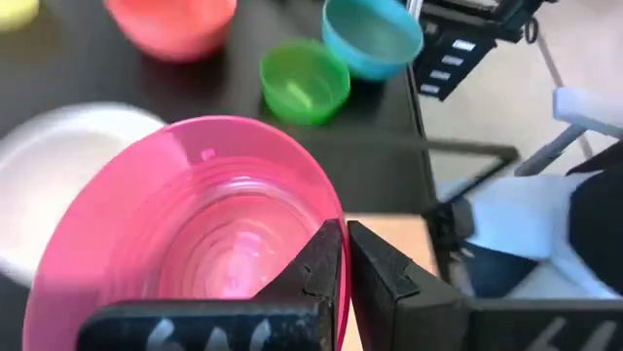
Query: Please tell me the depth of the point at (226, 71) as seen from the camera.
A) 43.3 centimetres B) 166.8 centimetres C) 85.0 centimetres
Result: A
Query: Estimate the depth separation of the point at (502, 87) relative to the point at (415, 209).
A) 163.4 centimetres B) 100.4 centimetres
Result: A
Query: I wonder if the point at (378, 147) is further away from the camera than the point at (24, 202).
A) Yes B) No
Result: A
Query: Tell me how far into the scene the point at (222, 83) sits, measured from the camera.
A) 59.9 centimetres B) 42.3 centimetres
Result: B
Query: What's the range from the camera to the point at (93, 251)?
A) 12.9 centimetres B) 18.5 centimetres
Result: A
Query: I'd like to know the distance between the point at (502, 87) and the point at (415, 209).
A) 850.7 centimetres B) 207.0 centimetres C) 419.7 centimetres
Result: B
